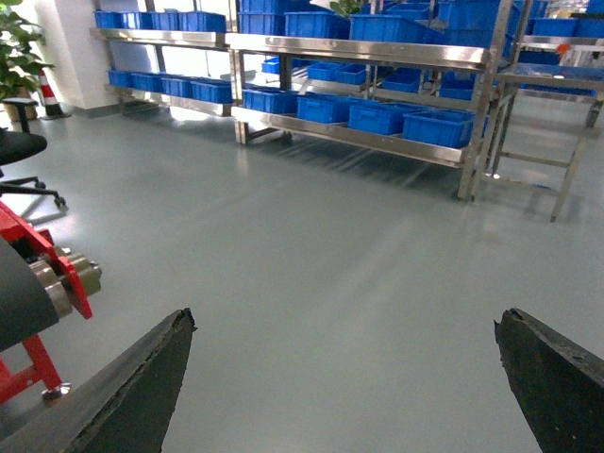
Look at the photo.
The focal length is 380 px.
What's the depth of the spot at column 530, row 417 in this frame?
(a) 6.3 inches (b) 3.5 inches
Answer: b
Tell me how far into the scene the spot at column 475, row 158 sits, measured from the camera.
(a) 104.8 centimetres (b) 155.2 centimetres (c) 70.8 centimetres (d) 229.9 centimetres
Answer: d
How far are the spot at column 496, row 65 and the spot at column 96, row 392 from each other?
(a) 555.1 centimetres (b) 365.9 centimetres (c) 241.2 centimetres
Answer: c
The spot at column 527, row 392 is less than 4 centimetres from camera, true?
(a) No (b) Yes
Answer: a
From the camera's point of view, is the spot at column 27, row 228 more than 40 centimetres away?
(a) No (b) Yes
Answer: b
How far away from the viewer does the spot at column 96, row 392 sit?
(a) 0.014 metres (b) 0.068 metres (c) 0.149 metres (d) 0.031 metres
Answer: b
